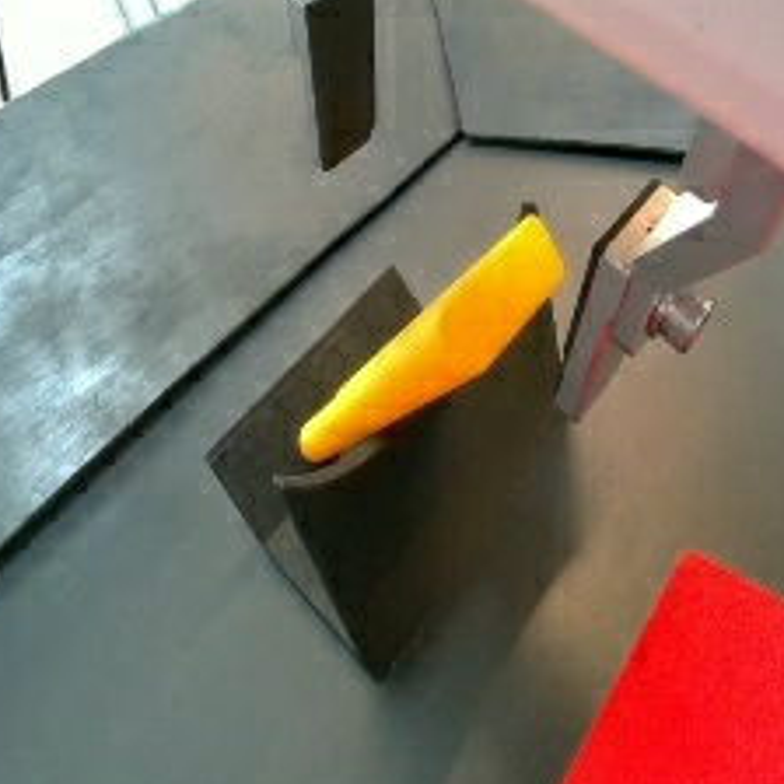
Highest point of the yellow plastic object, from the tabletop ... 0.104 m
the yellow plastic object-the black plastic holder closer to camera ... The yellow plastic object
